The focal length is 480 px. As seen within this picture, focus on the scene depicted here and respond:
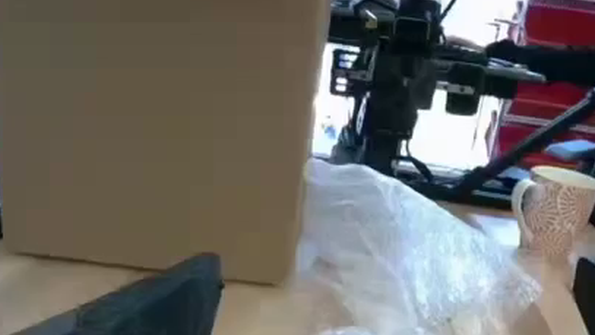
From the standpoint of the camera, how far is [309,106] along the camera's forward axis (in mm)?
381

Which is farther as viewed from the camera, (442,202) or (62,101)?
(442,202)

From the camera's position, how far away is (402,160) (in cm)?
79.8

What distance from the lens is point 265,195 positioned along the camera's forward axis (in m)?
0.401

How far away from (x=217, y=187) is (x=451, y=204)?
502 millimetres

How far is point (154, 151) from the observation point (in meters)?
0.398

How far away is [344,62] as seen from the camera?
59.9 cm

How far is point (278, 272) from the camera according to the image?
422 millimetres

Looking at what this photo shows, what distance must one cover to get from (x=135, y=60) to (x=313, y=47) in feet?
0.440

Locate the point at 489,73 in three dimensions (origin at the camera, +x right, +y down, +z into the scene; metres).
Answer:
(0.243, -0.119, 0.583)

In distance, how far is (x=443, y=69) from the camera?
22.67 inches

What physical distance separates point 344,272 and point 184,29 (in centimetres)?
25.5

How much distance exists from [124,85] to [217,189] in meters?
0.105

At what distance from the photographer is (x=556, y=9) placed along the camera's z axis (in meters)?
3.191

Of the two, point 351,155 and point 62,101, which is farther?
point 351,155

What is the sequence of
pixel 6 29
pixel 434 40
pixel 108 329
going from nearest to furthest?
pixel 108 329
pixel 6 29
pixel 434 40

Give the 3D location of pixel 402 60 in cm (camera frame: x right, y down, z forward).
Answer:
(12.9, -13.0, 57.3)

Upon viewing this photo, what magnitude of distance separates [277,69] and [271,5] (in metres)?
0.046

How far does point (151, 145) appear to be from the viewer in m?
0.396

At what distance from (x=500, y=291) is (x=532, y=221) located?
197 millimetres

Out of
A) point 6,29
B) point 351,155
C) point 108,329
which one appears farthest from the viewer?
point 351,155

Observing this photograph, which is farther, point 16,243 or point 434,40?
point 434,40

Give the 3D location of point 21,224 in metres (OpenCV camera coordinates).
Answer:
(-0.232, 0.049, 0.429)
